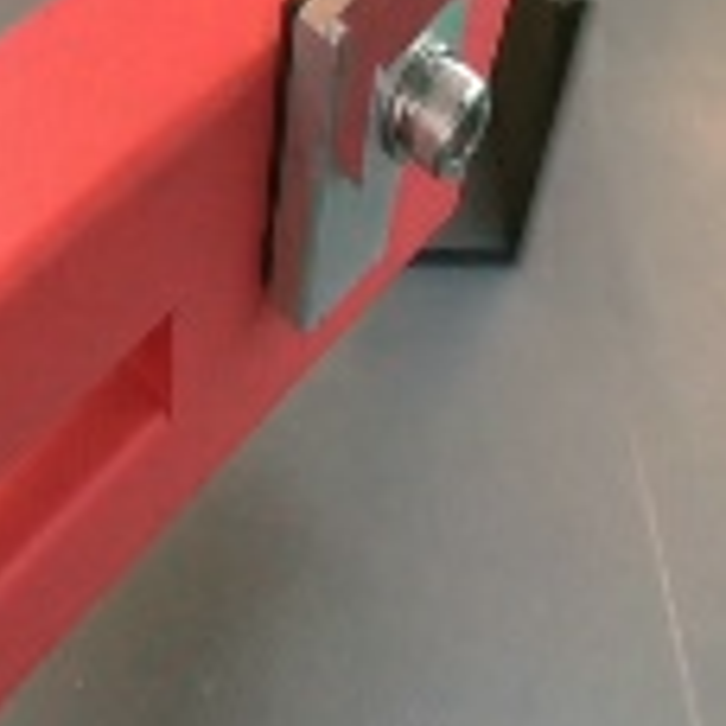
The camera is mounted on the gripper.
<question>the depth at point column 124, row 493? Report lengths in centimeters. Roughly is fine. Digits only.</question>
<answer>15</answer>
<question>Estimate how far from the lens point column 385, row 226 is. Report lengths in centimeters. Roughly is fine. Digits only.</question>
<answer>15</answer>
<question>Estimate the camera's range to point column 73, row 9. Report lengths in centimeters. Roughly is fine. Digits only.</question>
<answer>12</answer>
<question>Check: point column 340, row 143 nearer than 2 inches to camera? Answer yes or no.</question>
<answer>No</answer>
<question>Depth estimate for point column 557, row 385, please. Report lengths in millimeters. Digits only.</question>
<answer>300</answer>
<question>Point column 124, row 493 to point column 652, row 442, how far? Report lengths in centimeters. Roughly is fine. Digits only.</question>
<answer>19</answer>
